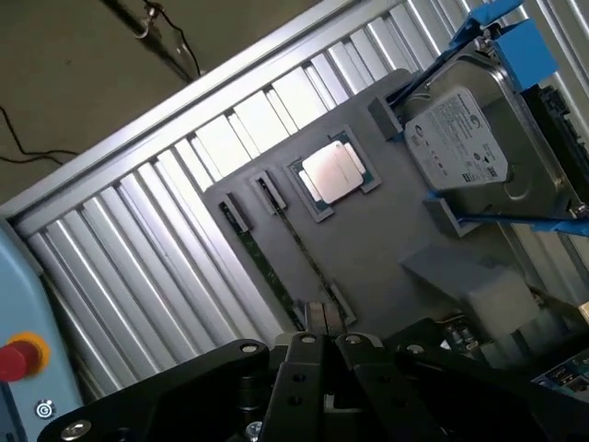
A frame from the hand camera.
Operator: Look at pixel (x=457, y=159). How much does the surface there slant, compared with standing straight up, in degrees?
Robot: 3°
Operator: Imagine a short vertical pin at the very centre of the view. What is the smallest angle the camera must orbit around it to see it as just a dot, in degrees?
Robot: 3°
